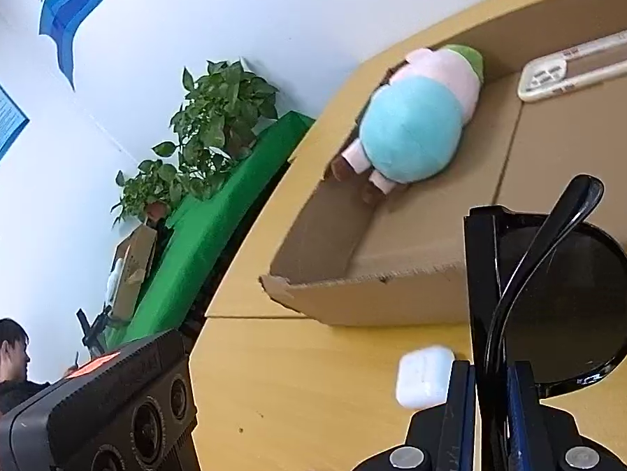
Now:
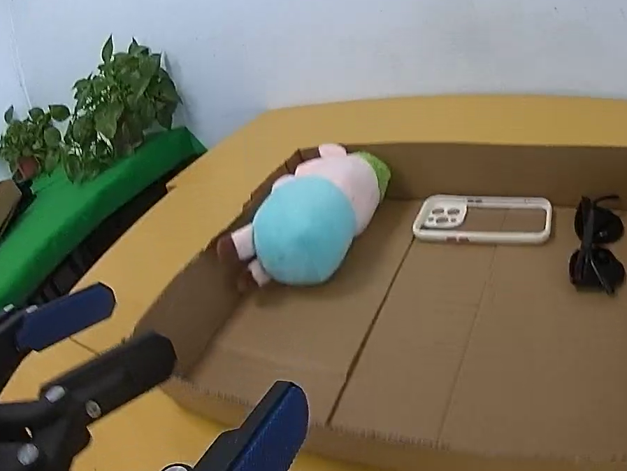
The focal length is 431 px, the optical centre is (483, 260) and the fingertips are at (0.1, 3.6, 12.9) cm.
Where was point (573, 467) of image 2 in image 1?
out of view
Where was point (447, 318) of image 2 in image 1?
[569, 156]
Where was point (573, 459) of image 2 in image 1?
out of view
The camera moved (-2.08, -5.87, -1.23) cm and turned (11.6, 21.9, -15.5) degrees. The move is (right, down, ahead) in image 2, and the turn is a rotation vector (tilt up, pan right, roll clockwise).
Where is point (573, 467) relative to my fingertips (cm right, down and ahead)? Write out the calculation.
Match in image 1: out of view, so can't triangulate
Depth ~ 19.5 cm
Right of the camera ~ 4.5 cm
Down from the camera ~ 10.4 cm
From the fingertips = (right, down, depth) - fingertips = (4.5, 10.4, 19.5) - (0.1, 3.6, 12.9) = (4.4, 6.8, 6.6) cm
Is that point where the fingertips would close? no
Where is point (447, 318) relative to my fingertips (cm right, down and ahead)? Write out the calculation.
Match in image 1: (569, 156)
Lens distortion: small
With the camera's turn undone = (569, 156) rotated by (-11.6, -21.9, 15.5) degrees = (416, 249)
Disparity in y = 249 - 318 = -69 px
Pixels from centre = 249 - 260 = -11 px
Depth = (focal length * move down - pixels from centre * move ahead) / disparity = (431 * (-5.87) - (-11) * (-1.23)) / (-69) = (-2529.97 - 13.53) / (-69) = -2543.5 / (-69) = 36.9 cm
Right of the camera = (x - centre x) * depth / focal length = (447 - 483) * 36.9 / 431 = -3.1 cm
Down from the camera = (y - centre y) * depth / focal length = (318 - 260) * 36.9 / 431 = 5.0 cm
From the fingertips = (right, down, depth) - fingertips = (-3.1, 5.0, 36.9) - (0.1, 3.6, 12.9) = (-3.2, 1.4, 24.0) cm
Is that point where the fingertips would close? no
